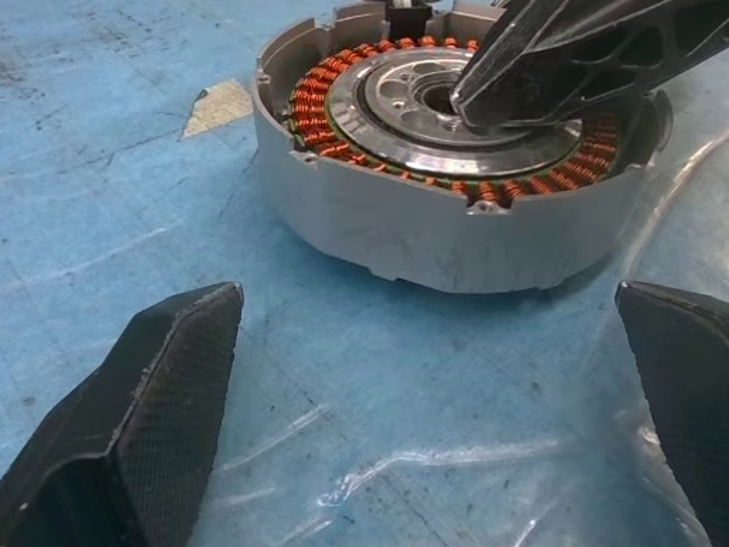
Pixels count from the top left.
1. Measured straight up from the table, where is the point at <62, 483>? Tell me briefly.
Its height is 3.4 centimetres.
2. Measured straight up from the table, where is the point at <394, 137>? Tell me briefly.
Its height is 2.8 centimetres.
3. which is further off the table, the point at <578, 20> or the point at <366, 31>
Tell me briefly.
The point at <578, 20> is higher.
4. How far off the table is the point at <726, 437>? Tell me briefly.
It's 2.7 centimetres up.
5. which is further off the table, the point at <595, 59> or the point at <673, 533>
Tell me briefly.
It's the point at <595, 59>.
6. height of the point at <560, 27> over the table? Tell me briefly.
It's 5.1 centimetres up.
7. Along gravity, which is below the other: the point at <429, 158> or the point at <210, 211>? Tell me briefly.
The point at <210, 211> is lower.
